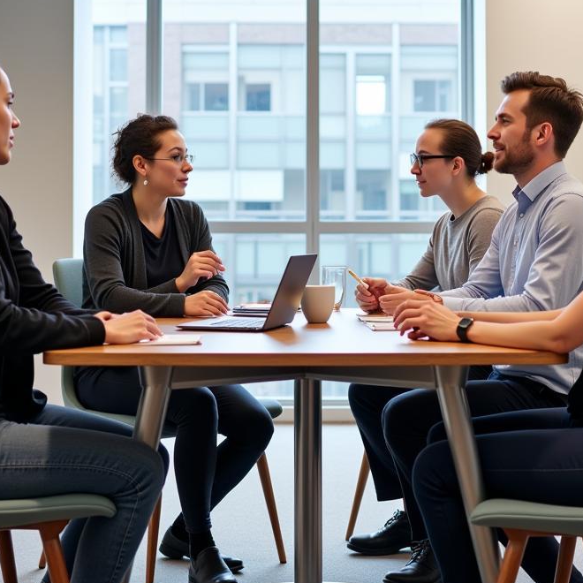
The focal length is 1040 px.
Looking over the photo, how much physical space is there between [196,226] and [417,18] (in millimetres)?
3083

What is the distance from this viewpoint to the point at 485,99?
5.28 metres

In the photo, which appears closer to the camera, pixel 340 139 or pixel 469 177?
pixel 469 177

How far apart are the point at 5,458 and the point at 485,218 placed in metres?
1.65

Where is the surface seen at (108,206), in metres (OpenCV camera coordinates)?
(-0.52, -0.24, 2.98)

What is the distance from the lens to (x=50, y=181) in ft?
17.0

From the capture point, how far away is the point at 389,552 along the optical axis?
126 inches

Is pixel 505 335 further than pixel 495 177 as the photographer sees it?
No

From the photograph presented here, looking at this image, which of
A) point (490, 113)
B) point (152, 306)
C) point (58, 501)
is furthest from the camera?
point (490, 113)

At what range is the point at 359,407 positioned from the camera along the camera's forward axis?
302cm

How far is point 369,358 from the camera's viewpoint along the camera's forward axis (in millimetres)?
1768

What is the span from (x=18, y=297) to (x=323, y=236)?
356 centimetres

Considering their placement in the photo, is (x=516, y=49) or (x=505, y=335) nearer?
(x=505, y=335)

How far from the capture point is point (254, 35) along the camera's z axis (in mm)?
5795

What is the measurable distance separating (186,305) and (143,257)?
38 centimetres

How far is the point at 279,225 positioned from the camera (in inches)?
226

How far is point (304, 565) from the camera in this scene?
2.40m

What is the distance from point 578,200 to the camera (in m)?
2.28

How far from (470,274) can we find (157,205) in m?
0.95

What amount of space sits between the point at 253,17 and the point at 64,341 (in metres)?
4.24

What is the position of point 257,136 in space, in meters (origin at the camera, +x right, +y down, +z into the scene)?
(-0.19, -0.87, 5.79)

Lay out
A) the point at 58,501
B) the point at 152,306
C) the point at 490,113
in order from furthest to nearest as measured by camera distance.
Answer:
the point at 490,113, the point at 152,306, the point at 58,501

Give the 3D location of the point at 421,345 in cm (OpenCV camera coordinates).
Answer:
(24, 10, 191)
